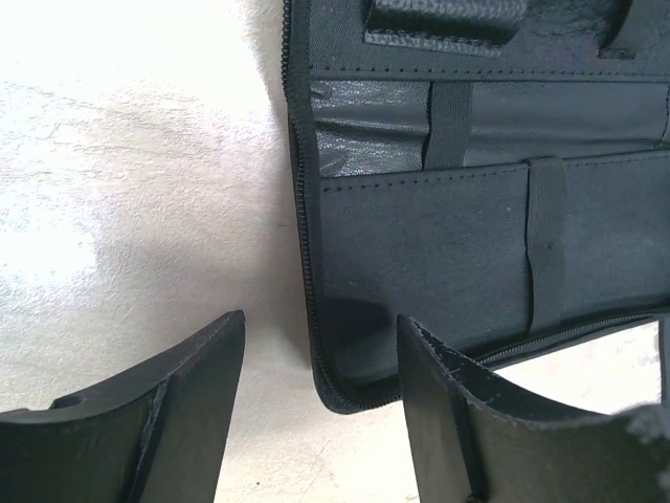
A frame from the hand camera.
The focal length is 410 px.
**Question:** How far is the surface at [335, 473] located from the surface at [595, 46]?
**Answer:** ~0.206 metres

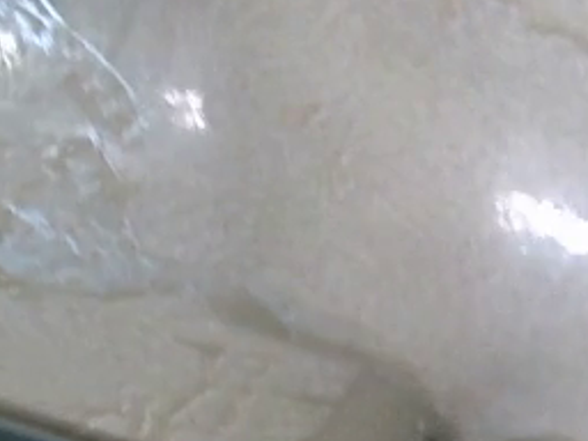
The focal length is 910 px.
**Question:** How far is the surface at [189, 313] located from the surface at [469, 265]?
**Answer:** ~0.043 metres

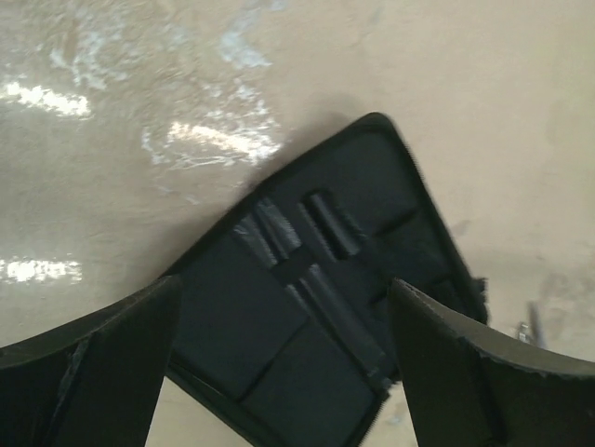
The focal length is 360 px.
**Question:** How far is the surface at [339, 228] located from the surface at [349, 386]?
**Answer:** ~0.136 metres

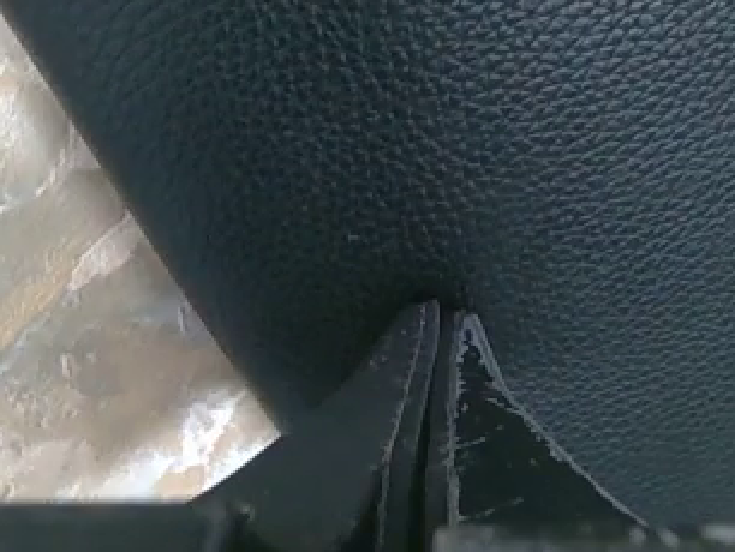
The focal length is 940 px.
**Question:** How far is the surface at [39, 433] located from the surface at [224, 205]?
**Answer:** ~0.050 metres

